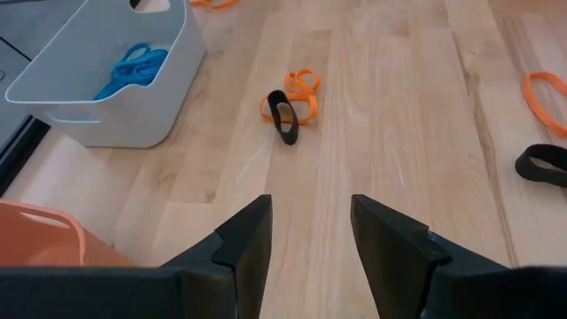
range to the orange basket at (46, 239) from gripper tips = 26 cm
